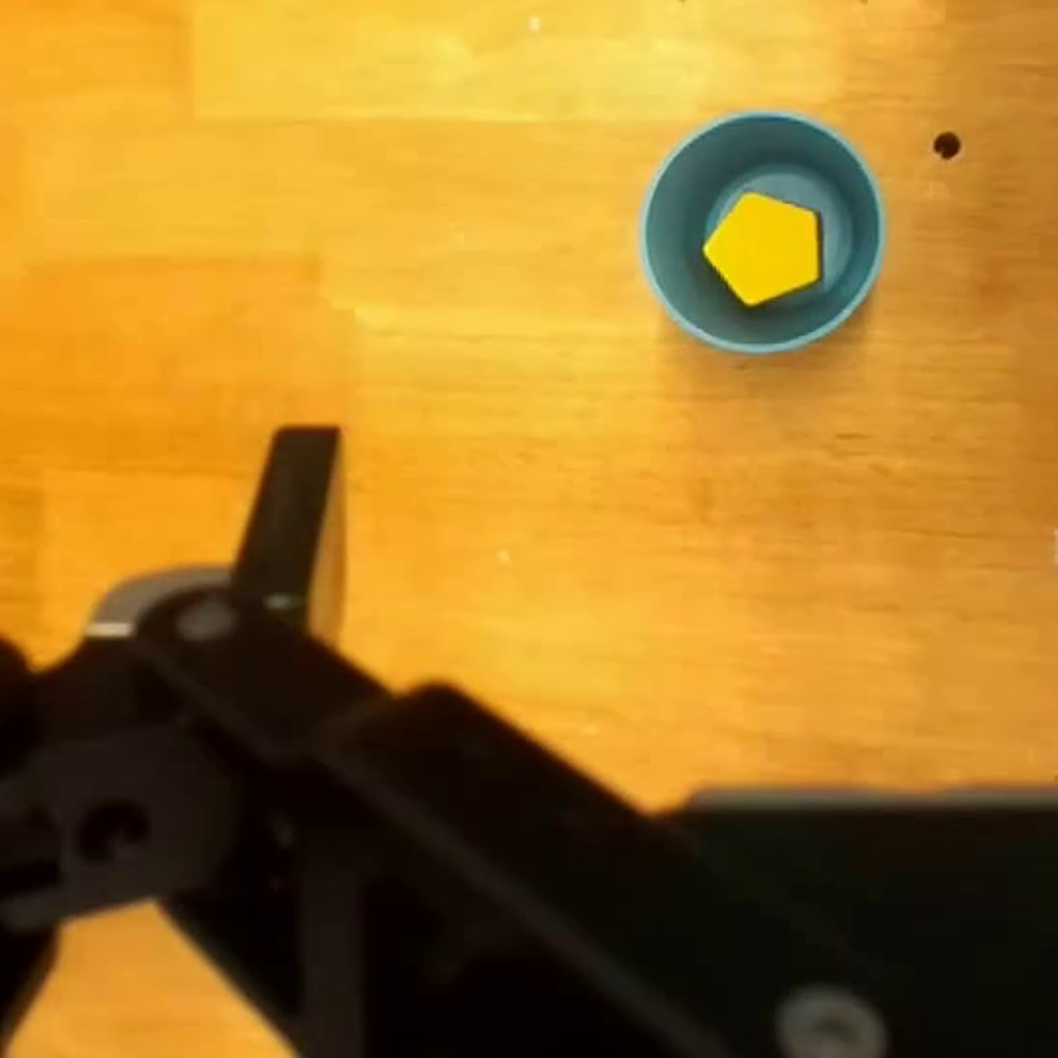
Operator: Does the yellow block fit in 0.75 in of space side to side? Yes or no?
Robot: no
